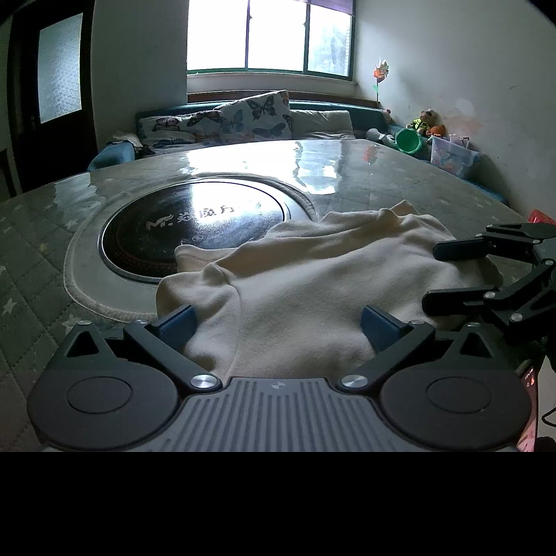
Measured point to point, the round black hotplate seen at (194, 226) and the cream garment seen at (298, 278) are 17 centimetres apart.
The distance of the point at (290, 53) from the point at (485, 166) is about 238 centimetres.
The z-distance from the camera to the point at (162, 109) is 165 centimetres.
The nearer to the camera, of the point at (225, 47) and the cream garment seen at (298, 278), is the cream garment seen at (298, 278).
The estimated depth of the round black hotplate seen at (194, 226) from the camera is 30 centimetres.
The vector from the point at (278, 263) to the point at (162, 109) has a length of 201 centimetres.
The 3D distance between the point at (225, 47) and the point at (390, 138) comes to 197 centimetres.
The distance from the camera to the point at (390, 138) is 212 centimetres.
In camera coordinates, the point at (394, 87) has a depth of 225 centimetres.
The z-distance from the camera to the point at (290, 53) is 241 centimetres.
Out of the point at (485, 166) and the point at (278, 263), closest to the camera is the point at (278, 263).
